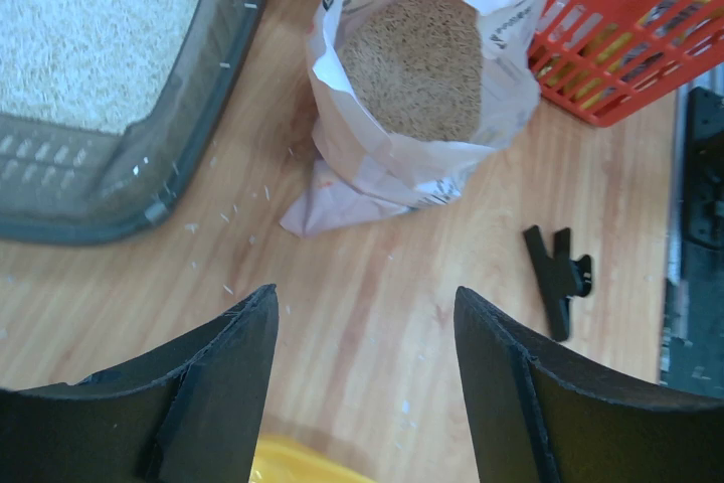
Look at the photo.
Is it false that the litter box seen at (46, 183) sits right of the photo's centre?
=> Yes
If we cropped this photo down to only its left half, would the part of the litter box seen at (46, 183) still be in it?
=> Yes
